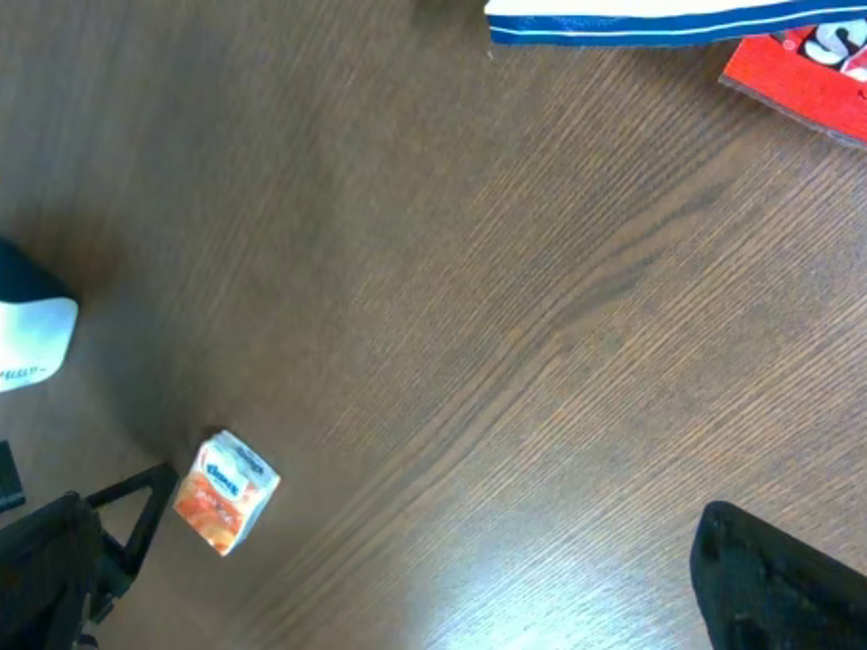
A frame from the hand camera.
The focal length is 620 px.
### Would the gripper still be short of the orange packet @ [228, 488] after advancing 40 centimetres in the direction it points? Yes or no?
no

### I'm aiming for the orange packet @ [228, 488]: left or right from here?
left

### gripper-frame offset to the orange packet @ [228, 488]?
11.5 centimetres left; 22.0 centimetres down; 26.1 centimetres forward

